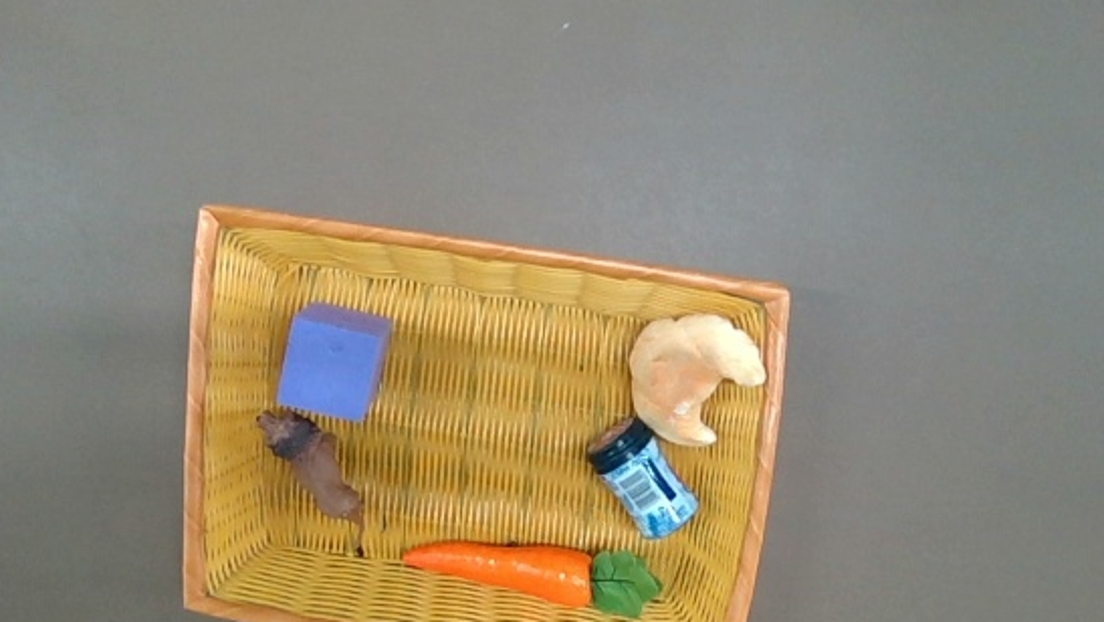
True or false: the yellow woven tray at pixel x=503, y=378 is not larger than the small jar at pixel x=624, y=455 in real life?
False.
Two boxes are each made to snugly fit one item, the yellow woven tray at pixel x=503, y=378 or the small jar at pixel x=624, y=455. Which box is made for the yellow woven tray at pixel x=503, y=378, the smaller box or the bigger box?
The bigger box.
